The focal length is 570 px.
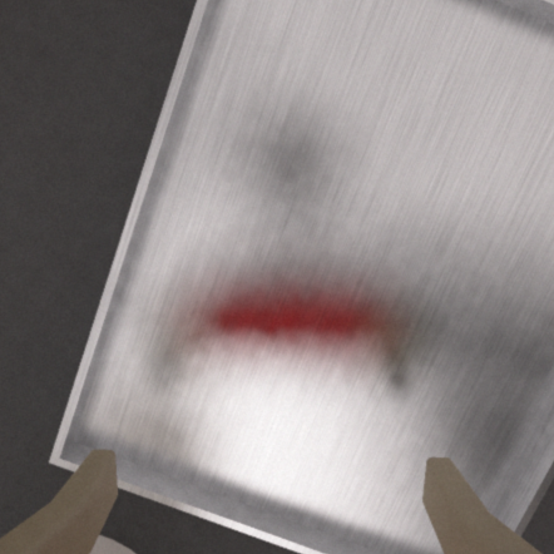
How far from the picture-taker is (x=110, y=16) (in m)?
0.14

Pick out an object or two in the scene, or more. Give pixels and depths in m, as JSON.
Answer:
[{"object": "tray", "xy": [364, 257], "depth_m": 0.144}]

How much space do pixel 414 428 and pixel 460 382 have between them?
17 mm

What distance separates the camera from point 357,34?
0.13m

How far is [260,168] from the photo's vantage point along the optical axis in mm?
140

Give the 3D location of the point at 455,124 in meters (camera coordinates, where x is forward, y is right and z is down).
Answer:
(0.138, 0.042, -0.036)

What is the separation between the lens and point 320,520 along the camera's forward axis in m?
0.16

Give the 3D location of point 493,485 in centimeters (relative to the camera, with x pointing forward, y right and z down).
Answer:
(15.4, 5.9, 5.7)

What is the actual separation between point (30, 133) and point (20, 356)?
59 millimetres

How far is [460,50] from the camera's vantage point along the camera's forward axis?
13.5cm

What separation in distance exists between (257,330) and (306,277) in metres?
0.02

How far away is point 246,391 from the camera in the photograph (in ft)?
0.49

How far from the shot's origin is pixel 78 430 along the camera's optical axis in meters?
0.15

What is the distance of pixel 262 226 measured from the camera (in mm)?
143
